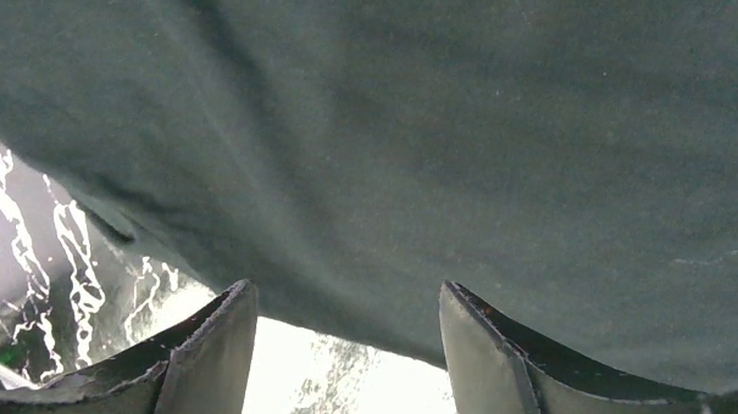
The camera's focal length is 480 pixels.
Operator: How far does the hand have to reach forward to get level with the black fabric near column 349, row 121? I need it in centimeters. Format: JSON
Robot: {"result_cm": 7.8}
